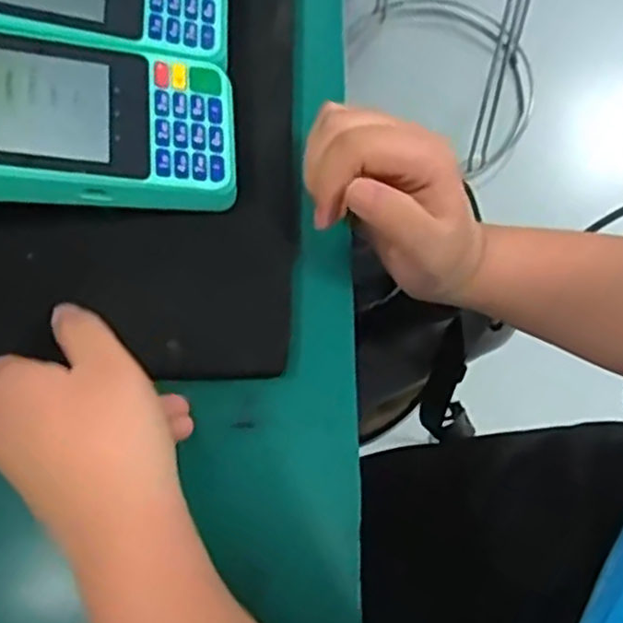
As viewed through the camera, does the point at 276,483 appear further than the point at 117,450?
Yes

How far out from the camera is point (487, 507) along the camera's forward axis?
1.606 ft

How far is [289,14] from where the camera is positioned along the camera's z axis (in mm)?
439

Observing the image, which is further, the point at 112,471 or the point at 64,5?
the point at 64,5

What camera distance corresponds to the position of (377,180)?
33.3 cm

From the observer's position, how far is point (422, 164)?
1.117 ft

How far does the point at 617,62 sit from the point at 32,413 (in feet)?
5.548

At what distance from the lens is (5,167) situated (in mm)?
340

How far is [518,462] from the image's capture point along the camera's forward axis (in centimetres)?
50.8

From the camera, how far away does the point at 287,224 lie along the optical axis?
0.368m

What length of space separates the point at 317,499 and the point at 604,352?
0.646 ft

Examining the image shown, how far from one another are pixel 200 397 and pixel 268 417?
3.4 centimetres

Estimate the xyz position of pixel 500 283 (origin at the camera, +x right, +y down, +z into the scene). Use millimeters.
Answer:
(102, -11, 383)

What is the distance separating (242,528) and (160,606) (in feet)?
0.292

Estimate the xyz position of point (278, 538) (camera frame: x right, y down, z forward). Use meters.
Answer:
(-0.015, 0.111, 0.327)

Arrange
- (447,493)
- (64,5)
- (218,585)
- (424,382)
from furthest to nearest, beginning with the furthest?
(424,382) → (447,493) → (64,5) → (218,585)

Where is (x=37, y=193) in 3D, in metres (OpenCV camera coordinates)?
(-0.127, -0.050, 0.355)

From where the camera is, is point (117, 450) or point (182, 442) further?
point (182, 442)

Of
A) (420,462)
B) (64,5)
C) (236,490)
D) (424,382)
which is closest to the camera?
(236,490)

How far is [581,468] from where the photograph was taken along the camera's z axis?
493 millimetres

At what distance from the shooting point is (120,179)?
350mm

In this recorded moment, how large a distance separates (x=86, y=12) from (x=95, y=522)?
25.3 cm

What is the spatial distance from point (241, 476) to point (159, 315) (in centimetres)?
8.6
